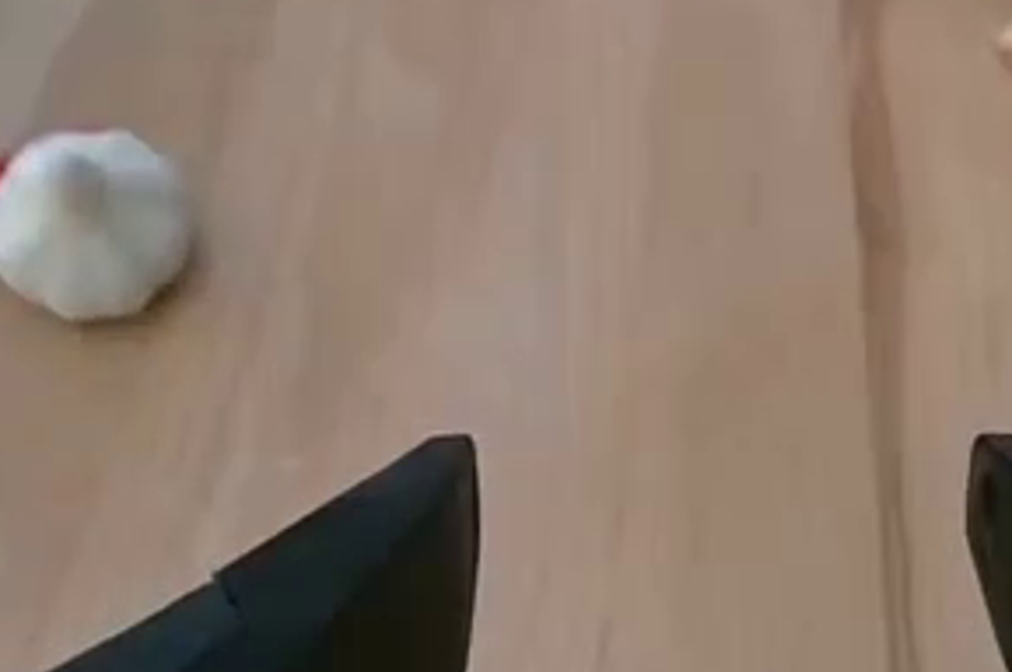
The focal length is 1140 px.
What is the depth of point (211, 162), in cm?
24.9
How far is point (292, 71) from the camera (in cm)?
26.6
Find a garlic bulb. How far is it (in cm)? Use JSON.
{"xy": [89, 222], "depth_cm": 20.8}
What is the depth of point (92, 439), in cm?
20.7
